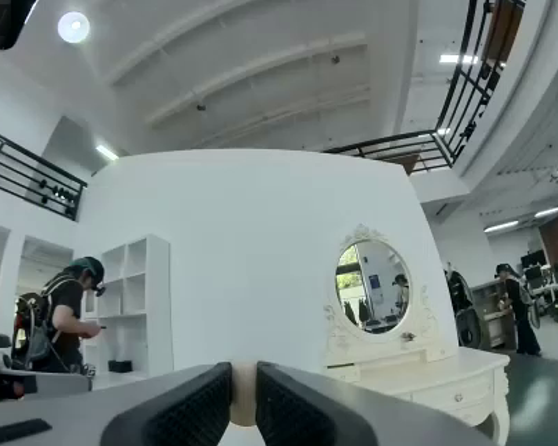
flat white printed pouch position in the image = Flat white printed pouch not found
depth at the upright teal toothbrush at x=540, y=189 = Upright teal toothbrush not visible
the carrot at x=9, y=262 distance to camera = Not in view
point-to-point distance the spot at x=142, y=287–the spot at x=198, y=265 = 0.5 meters
pixel of the vanity = x=412, y=377
